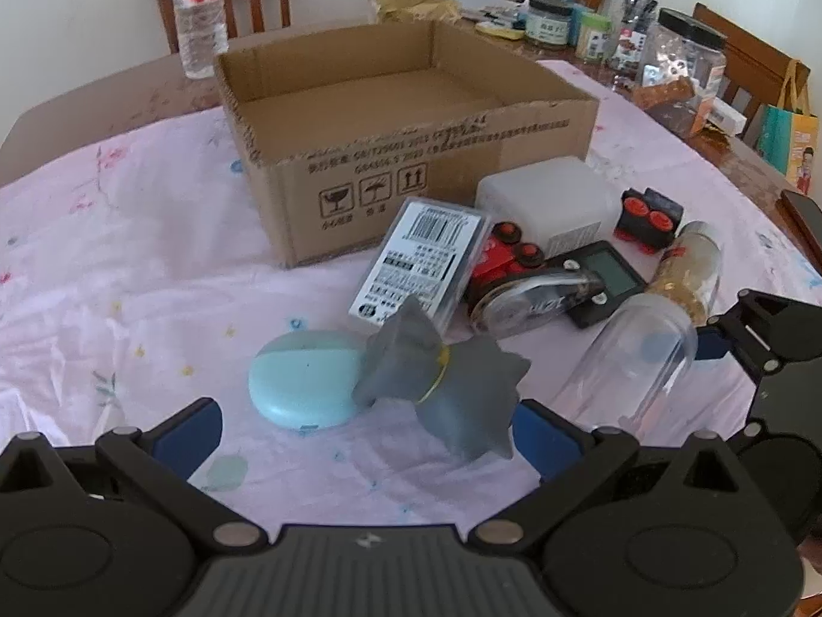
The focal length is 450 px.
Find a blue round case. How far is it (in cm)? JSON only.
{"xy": [305, 383], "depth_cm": 19.6}
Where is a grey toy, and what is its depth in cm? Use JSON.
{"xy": [437, 383], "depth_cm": 17.4}
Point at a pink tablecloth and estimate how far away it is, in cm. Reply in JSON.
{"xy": [104, 266], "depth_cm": 27.1}
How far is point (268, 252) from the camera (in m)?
0.280
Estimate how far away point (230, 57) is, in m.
0.370
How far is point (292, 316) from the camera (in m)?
0.248
